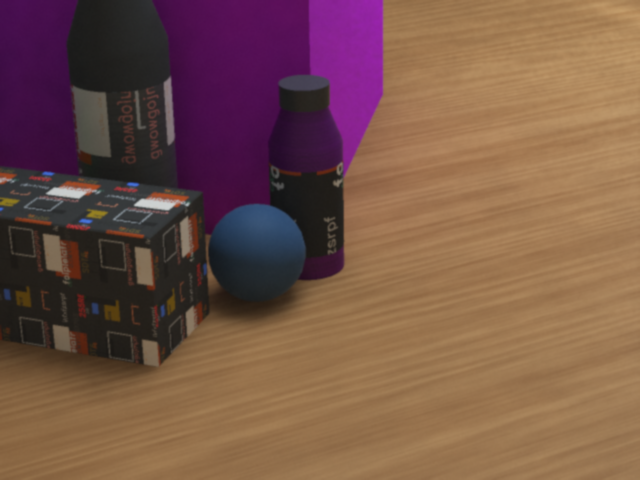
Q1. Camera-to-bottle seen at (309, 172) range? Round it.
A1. 0.83 m

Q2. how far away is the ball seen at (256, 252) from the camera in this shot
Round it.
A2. 0.80 m

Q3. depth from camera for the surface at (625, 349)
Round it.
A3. 0.77 m

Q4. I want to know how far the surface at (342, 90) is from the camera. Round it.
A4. 0.98 m

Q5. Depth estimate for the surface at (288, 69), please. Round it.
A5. 0.87 m

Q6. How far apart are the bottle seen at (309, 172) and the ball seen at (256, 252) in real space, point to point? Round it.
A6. 0.06 m

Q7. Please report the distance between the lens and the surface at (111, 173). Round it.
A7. 0.85 m

